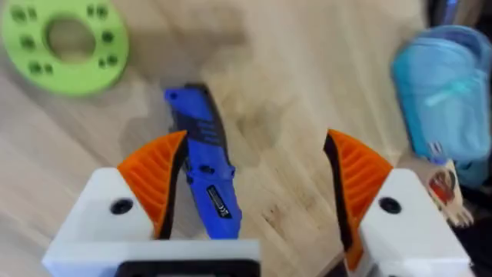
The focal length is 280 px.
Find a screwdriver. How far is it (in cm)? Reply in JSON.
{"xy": [204, 173], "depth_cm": 30.9}
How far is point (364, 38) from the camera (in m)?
0.39
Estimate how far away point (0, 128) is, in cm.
25.1
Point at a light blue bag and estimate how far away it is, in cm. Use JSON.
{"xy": [441, 91], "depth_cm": 38.3}
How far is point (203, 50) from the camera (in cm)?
30.2
